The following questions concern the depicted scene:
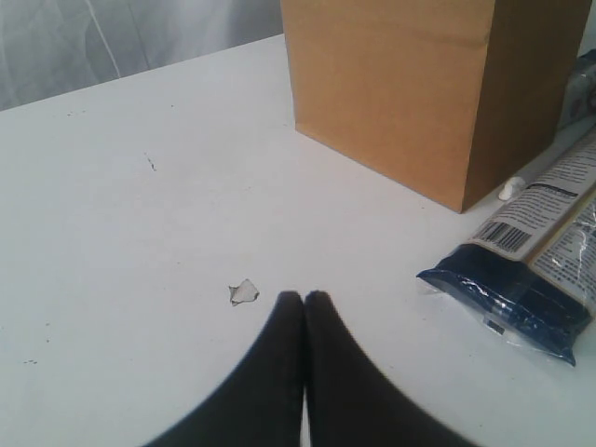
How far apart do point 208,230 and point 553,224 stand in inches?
9.96

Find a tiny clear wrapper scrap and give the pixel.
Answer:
(244,291)

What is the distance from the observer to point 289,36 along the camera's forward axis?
41.6 cm

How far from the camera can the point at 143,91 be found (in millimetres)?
623

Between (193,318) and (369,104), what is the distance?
8.49 inches

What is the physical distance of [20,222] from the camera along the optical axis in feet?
1.372

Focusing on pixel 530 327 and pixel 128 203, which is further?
pixel 128 203

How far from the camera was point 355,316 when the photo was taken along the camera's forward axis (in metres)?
0.294

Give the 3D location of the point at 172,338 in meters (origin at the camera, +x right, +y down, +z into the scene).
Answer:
(-0.080, 0.088, 0.298)

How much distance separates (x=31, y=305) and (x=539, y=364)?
336 millimetres

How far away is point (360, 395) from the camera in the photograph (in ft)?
0.236

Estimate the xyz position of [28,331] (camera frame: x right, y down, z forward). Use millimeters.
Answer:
(-183, 88, 315)

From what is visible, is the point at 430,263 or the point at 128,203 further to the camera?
the point at 128,203

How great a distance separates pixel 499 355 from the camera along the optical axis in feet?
0.863

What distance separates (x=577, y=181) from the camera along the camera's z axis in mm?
334

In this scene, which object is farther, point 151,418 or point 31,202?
point 31,202

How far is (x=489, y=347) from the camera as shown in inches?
10.50

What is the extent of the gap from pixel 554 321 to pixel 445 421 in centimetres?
8.1
